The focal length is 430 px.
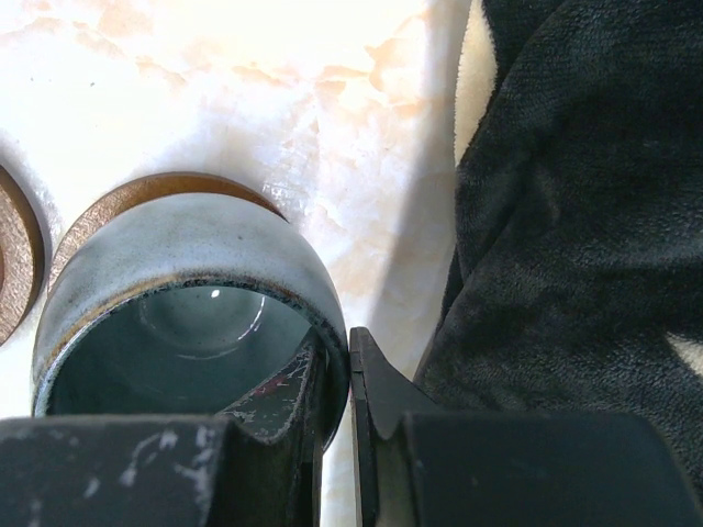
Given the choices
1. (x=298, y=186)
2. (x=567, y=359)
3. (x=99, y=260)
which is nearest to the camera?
(x=99, y=260)

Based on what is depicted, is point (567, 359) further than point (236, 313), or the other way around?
point (236, 313)

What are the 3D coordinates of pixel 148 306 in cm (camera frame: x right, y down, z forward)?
(-7.9, 1.6, 16.8)

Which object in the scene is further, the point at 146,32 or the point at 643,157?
the point at 146,32

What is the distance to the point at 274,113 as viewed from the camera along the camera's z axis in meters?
0.185

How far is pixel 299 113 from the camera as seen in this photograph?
0.188m

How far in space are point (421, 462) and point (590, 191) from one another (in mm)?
131

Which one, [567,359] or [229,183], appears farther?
[229,183]

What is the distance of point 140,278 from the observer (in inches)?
3.89

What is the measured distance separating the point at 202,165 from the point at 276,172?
0.032 metres

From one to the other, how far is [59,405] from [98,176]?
0.098 m

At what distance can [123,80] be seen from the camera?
0.163 meters

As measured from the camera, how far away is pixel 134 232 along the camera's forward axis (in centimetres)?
11.2

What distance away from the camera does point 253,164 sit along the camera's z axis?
18.9 centimetres

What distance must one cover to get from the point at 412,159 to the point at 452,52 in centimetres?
5.2

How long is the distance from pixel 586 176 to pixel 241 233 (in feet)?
0.360

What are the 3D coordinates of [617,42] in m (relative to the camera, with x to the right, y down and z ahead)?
(0.079, -0.067, 0.126)

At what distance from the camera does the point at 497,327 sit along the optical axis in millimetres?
174

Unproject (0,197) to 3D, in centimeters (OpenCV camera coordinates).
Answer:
(-12.7, -2.5, 15.5)

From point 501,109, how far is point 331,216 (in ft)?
0.291

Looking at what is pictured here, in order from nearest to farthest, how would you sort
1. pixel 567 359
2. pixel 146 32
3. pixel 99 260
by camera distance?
pixel 99 260 < pixel 567 359 < pixel 146 32

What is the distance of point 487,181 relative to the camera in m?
0.184

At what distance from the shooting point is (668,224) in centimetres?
11.4
